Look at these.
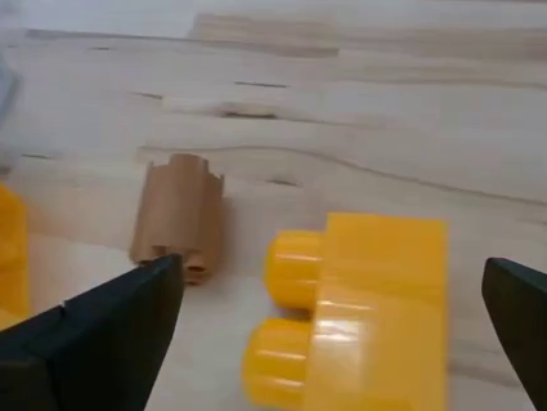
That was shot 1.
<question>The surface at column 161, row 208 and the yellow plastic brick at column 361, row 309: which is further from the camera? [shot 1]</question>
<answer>The surface at column 161, row 208.</answer>
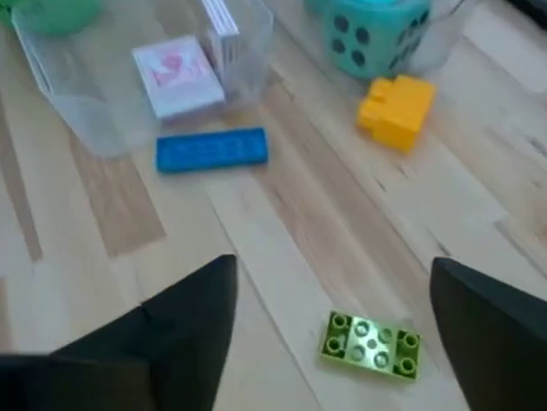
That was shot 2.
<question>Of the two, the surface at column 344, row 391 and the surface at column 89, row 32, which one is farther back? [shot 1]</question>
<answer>The surface at column 89, row 32.</answer>
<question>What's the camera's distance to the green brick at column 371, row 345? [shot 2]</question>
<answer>27.4 cm.</answer>
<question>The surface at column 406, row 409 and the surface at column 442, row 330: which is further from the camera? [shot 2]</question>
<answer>The surface at column 406, row 409.</answer>
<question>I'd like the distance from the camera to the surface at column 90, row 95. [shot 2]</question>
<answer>42.4 cm.</answer>
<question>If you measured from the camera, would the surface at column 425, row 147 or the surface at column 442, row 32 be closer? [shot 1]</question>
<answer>The surface at column 425, row 147.</answer>
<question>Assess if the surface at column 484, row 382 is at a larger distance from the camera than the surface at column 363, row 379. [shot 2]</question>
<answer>No.</answer>
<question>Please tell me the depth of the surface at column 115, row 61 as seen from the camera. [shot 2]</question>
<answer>45.2 cm.</answer>
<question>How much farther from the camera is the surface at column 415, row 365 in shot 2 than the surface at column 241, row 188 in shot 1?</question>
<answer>8.2 cm.</answer>
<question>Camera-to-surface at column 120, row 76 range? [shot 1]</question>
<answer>24.0 cm.</answer>
